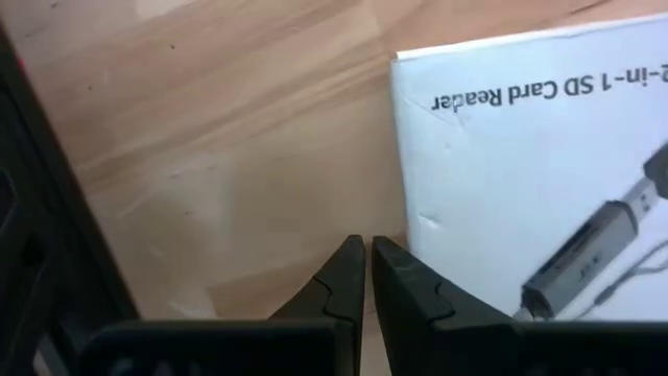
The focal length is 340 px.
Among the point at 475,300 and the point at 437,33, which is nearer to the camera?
the point at 475,300

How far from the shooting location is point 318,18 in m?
0.101

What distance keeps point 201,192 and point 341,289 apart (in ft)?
0.230

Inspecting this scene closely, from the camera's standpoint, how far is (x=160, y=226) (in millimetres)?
118

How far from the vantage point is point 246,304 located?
12.4 cm

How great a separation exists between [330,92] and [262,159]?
3.1 cm

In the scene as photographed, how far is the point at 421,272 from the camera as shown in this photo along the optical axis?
0.253 ft

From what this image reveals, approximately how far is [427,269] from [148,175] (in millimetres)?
97

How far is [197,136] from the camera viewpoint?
111 millimetres

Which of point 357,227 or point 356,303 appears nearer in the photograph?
point 356,303

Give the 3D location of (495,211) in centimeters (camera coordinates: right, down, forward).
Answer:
(5.0, 0.6, 10.6)

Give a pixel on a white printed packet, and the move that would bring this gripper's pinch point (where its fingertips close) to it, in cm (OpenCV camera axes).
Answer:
[532, 179], offset (5.1, -2.3, -0.5)

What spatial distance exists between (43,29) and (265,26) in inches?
2.88

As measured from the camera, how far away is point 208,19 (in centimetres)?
10.3

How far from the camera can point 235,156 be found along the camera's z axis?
11.2 cm

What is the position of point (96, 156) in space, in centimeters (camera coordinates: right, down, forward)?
(-8.3, -1.2, 11.5)

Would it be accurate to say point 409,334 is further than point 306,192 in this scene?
No

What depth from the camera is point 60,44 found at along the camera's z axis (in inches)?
4.26
